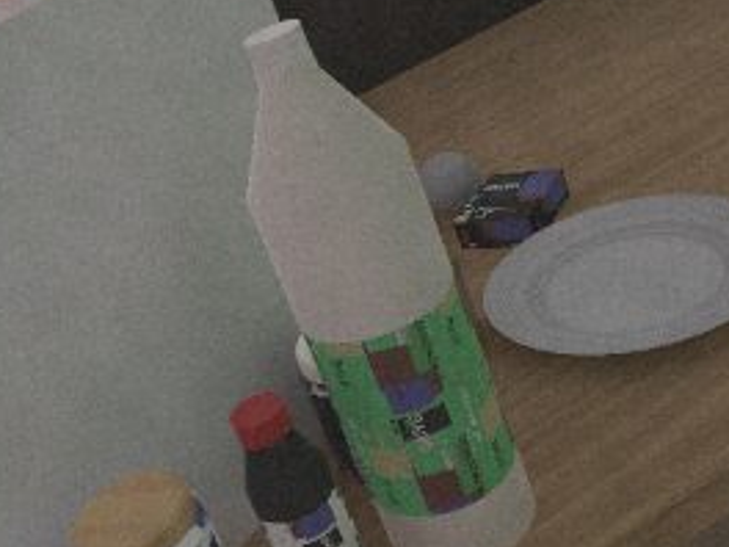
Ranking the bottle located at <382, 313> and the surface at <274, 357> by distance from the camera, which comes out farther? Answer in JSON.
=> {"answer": "surface at <274, 357>"}
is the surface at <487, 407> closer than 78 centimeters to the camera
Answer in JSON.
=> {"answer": true}
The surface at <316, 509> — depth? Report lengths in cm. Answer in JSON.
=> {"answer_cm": 56.4}
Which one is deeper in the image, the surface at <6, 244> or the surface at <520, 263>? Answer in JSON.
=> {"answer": "surface at <520, 263>"}
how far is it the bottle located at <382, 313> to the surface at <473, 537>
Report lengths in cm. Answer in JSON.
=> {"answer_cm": 14.7}
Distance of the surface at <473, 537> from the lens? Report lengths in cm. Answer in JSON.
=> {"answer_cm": 60.6}
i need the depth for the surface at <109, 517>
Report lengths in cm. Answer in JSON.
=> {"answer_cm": 53.0}
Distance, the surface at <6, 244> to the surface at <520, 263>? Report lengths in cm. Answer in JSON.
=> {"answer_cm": 44.2}
